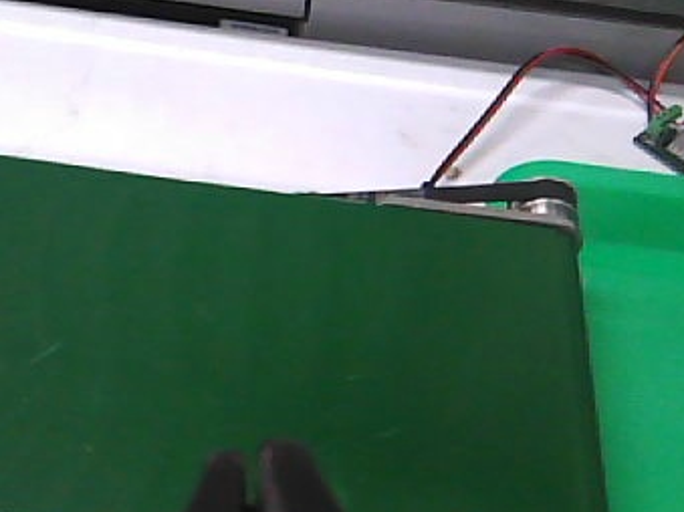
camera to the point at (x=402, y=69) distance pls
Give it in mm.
547 millimeters
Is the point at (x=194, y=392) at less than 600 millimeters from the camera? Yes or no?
yes
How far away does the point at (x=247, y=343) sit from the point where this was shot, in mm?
336 millimeters
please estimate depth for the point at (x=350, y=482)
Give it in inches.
12.1 inches
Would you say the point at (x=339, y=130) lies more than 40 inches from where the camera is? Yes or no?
no
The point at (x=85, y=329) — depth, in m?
0.329 meters
